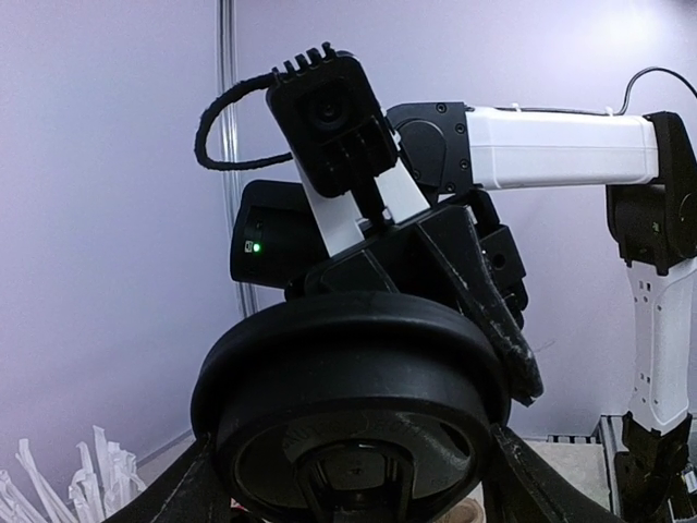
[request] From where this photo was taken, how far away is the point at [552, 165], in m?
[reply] I'd say 0.226 meters.
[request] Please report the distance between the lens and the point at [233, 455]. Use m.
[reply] Roughly 0.076 meters.
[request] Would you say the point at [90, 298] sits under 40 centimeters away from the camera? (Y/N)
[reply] N.
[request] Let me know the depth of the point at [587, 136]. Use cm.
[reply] Depth: 22.3 centimeters.
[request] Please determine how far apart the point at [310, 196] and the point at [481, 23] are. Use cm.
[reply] I'd say 57.9 centimeters.
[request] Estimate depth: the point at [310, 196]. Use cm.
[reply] It's roughly 16.6 centimeters from the lens.
